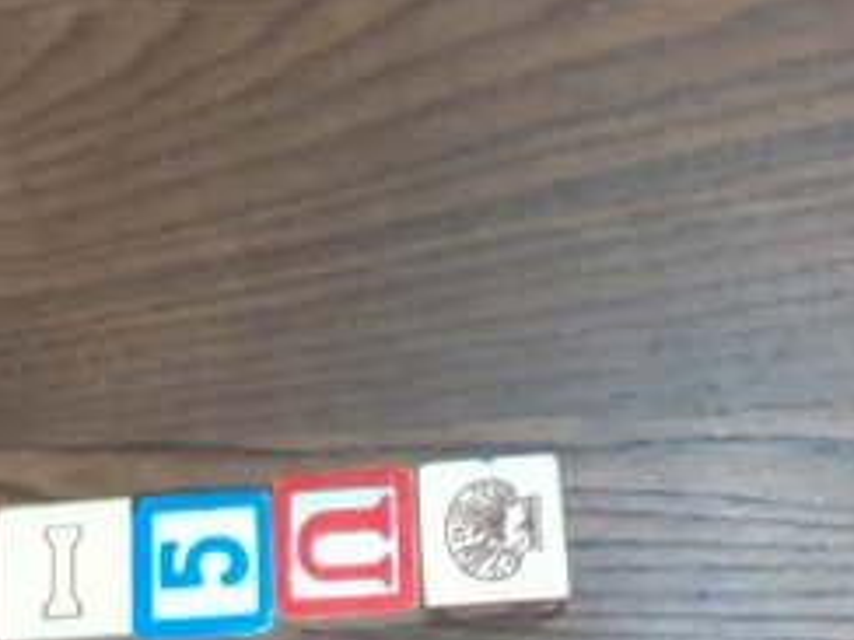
If the stray cube at x=491, y=501 is going to bump into the red-marked cube at x=344, y=508 by moving sideways, it has to move which way in the picture, left or right?
left
Tap the stray cube at x=491, y=501 on its left side, camera view. Does the stray cube at x=491, y=501 end up farther or closer, relative to the red-marked cube at x=344, y=508?
farther
